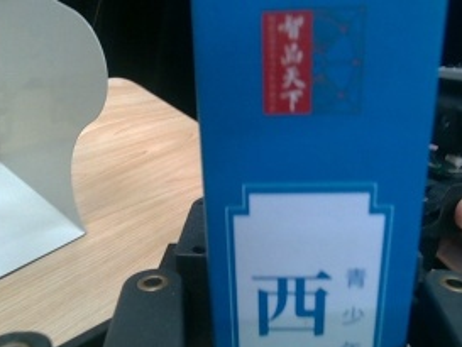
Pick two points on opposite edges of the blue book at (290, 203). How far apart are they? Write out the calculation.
Real span: about 3.4 cm
Edge pixels: (205, 203), (422, 203)
Span in pixels = 422 - 205 = 217 px
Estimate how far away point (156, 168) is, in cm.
43.9
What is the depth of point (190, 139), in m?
0.522
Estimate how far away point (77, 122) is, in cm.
27.7
